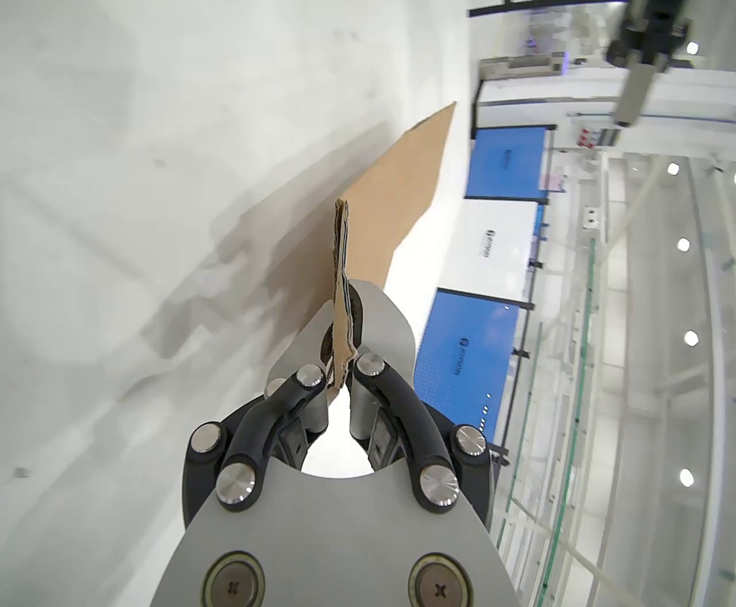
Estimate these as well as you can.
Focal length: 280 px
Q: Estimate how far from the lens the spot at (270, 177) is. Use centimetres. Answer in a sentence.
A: Measured from the camera, the spot at (270, 177) is 12.5 centimetres away.
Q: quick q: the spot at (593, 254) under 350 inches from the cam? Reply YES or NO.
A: YES.
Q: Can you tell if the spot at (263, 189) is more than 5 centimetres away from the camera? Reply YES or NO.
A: YES.
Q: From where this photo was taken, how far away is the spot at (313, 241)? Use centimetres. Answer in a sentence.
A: The spot at (313, 241) appears at a camera distance of 16.0 centimetres.
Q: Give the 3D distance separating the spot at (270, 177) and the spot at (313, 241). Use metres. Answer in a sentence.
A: The direct distance between the spot at (270, 177) and the spot at (313, 241) works out to 0.044 metres.
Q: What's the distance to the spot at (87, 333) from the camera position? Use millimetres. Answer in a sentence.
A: The depth of the spot at (87, 333) is 78 millimetres.
